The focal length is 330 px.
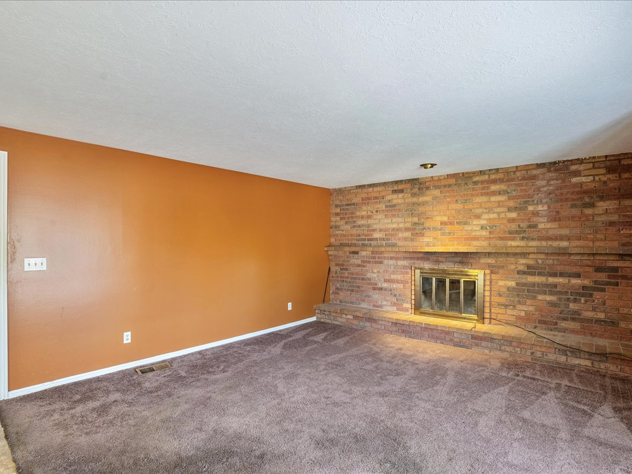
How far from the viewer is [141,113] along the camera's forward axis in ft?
8.03

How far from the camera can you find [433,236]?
475 cm

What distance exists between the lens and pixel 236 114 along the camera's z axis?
2.45 m

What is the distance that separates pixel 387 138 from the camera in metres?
3.00

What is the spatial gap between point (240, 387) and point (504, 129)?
3.20 metres

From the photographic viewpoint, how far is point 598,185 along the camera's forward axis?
363 centimetres

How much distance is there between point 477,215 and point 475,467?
3.18 metres

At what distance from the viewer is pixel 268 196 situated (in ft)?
15.8

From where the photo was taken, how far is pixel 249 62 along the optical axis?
1740 mm

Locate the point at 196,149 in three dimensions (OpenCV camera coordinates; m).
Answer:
(-1.22, -0.89, 3.40)

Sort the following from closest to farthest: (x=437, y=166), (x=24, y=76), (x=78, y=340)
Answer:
(x=24, y=76) → (x=78, y=340) → (x=437, y=166)

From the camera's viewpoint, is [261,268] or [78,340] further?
[261,268]

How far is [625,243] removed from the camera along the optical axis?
11.4 feet

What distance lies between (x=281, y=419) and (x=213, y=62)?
7.89 feet

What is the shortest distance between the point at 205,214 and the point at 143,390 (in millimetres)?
1988

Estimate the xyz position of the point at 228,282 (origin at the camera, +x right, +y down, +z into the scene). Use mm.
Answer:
(-1135, 585, 4326)

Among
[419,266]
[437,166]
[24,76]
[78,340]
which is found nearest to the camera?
[24,76]

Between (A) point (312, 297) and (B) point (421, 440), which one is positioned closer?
(B) point (421, 440)

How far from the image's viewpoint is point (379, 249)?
17.1 ft

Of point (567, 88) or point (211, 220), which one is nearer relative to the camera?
point (567, 88)

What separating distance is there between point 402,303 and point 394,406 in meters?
2.47

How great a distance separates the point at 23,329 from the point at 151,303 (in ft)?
3.44

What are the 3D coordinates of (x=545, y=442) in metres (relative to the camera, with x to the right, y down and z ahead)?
(1.52, 1.36, 2.21)
